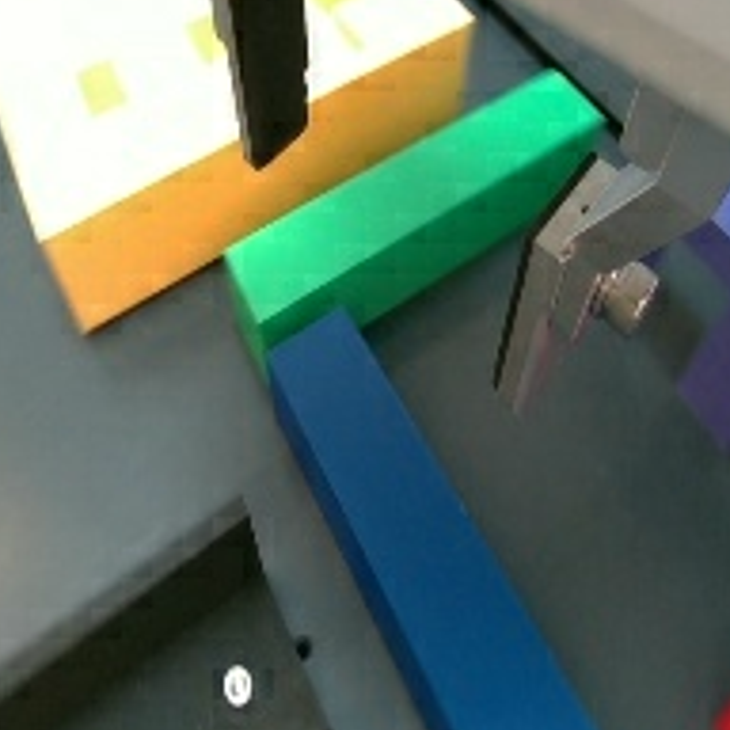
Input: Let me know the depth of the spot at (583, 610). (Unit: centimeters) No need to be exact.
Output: 23 centimetres
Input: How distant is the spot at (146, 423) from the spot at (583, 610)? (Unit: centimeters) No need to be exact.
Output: 20 centimetres
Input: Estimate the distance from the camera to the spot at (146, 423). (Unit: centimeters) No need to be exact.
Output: 27 centimetres
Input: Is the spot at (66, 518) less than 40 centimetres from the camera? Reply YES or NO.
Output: YES
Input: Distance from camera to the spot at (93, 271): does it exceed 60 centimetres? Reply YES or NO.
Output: NO
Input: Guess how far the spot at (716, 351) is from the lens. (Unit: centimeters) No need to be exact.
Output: 25 centimetres
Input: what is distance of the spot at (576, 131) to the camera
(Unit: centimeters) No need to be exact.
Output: 30 centimetres
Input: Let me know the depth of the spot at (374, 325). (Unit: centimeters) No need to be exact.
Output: 29 centimetres
